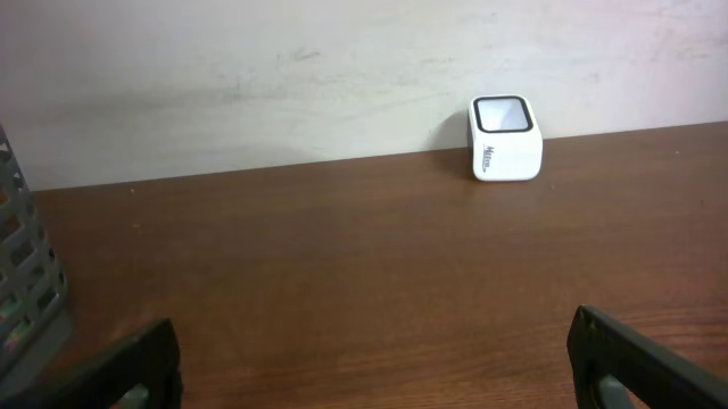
1. What's the depth of the spot at pixel [685, 218] in this frame, in metres?
approx. 0.402 metres
2. What's the depth of the spot at pixel [98, 215] in this frame, in metres?
approx. 0.528 metres
3. What's the depth of the spot at pixel [619, 203] in this frame, in metres?
approx. 0.440 metres
4. What's the depth of the spot at pixel [494, 38] in this frame, in metres?
approx. 0.543 metres
5. What's the depth of the spot at pixel [689, 197] in this frame, in metres?
approx. 0.438 metres
